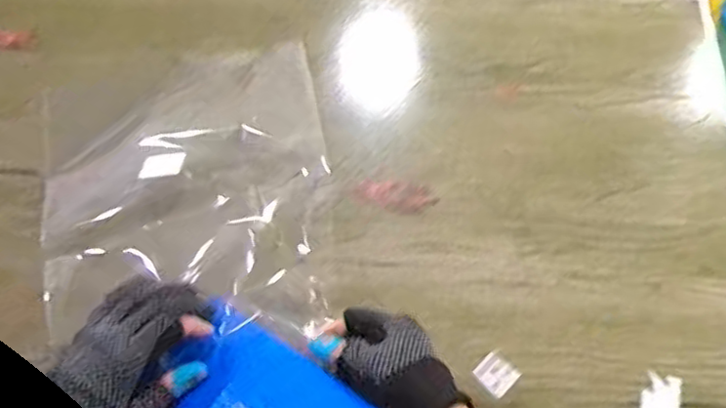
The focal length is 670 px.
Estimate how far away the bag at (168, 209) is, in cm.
58.1
